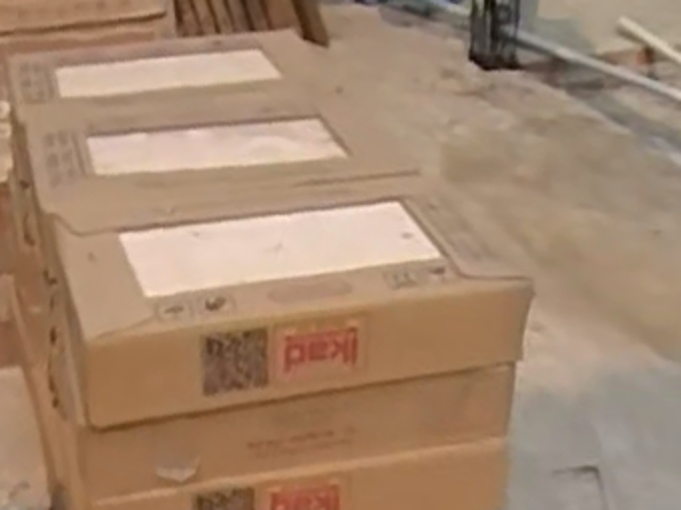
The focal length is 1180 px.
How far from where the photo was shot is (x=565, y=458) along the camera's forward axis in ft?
5.780

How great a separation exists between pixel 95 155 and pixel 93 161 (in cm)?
1.0

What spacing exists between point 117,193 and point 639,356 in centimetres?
107.8

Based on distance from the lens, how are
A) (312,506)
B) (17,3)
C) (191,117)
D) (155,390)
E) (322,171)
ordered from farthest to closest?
(17,3)
(191,117)
(322,171)
(312,506)
(155,390)

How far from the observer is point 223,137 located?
1410 mm

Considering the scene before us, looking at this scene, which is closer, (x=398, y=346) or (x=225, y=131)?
(x=398, y=346)

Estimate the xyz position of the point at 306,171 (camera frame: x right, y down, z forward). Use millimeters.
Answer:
(-38, -94, 1325)

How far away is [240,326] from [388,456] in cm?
23.1

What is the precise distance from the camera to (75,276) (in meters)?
1.129

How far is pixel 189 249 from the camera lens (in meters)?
1.167

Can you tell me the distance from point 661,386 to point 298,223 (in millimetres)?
940

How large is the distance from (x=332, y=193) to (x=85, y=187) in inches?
10.52

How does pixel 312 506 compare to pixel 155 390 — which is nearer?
pixel 155 390

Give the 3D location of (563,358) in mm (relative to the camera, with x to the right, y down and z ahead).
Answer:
(371, 172, 1968)

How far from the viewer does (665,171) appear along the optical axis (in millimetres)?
2809

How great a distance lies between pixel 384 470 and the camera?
1.166 metres

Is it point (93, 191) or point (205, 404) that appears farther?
point (93, 191)

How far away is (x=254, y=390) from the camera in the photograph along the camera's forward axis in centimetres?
106.3

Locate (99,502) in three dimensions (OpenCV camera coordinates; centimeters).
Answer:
(-22.6, 23.3, 109.6)

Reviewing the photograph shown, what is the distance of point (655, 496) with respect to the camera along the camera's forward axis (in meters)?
1.657

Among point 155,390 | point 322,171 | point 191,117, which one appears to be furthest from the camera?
point 191,117

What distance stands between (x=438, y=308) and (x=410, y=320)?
28 millimetres

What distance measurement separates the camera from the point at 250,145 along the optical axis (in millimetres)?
1384
